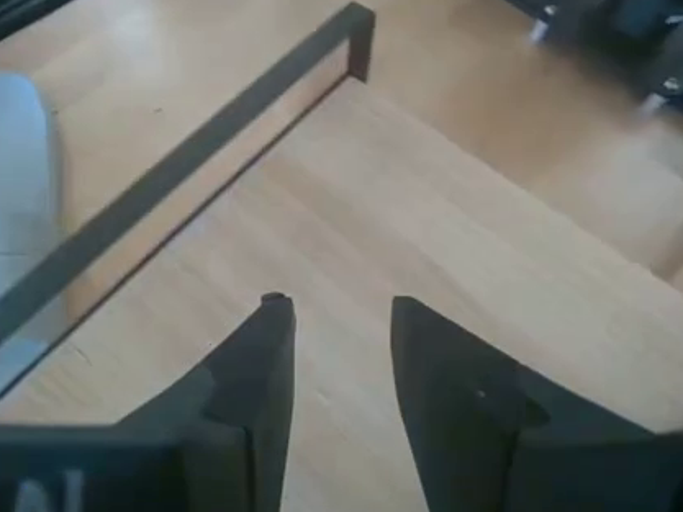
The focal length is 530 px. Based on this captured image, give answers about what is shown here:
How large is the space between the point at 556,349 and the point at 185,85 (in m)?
0.330

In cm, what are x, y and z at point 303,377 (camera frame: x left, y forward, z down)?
(1.2, 17.0, 3.8)

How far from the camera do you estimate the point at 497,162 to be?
0.398m

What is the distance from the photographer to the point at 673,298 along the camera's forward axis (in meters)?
0.195

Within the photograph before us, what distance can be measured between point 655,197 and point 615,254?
0.239 meters

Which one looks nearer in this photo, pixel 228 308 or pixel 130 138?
pixel 228 308

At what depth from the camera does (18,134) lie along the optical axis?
349mm

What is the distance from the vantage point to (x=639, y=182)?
403 mm

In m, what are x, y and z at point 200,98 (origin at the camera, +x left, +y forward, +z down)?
(0.107, 0.395, -0.120)

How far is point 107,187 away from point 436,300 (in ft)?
0.866

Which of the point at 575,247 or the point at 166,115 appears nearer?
the point at 575,247

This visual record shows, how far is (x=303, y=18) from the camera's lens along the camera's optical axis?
0.443m

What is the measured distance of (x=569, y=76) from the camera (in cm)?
44.3

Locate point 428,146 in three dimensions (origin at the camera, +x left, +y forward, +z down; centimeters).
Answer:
(-3.3, 21.3, -4.3)

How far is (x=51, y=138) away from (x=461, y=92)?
308 millimetres

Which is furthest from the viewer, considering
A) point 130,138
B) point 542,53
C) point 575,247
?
point 542,53

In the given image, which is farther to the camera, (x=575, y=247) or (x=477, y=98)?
(x=477, y=98)

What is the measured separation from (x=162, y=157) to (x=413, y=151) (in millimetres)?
215

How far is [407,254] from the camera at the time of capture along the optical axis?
0.192 metres

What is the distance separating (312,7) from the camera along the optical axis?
17.70 inches

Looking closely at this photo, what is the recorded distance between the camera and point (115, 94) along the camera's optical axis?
388mm

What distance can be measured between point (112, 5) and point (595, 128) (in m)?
0.402

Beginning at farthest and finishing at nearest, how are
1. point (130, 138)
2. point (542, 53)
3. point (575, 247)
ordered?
point (542, 53) → point (130, 138) → point (575, 247)
